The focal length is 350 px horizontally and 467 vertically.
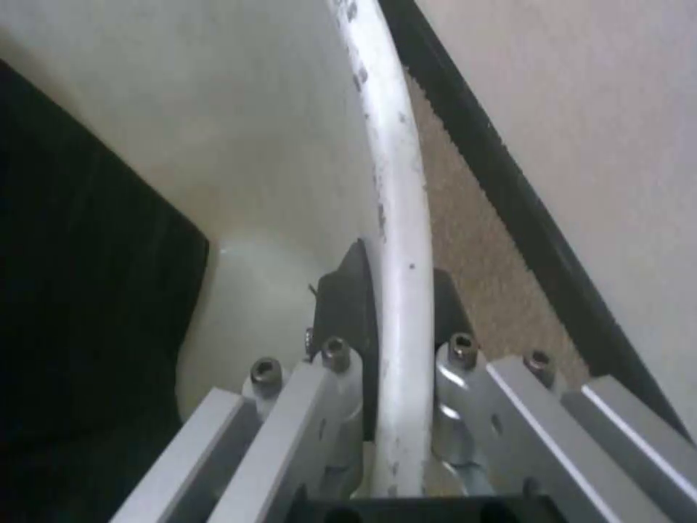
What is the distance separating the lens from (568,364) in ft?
1.124

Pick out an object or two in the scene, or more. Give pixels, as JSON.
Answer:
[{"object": "bag", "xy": [72, 306]}]
